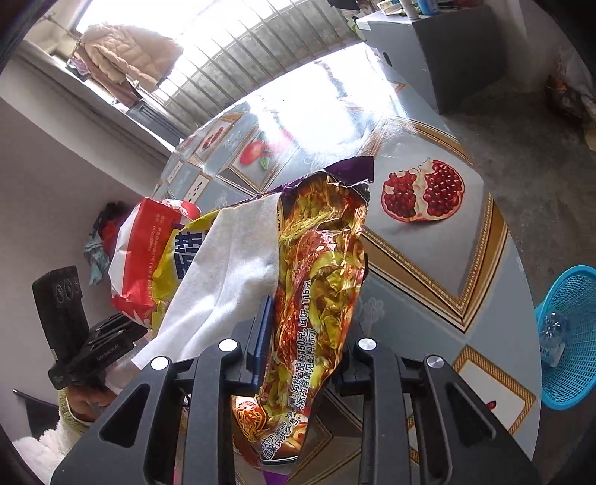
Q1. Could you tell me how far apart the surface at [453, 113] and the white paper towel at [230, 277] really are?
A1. 23.2 cm

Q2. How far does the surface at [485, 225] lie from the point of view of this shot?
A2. 10.6 cm

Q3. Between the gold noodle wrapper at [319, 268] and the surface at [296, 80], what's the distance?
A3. 37.7 cm

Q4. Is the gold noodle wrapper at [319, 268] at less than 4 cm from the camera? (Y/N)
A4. N

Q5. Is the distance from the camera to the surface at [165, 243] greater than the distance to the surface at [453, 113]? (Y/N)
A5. Y

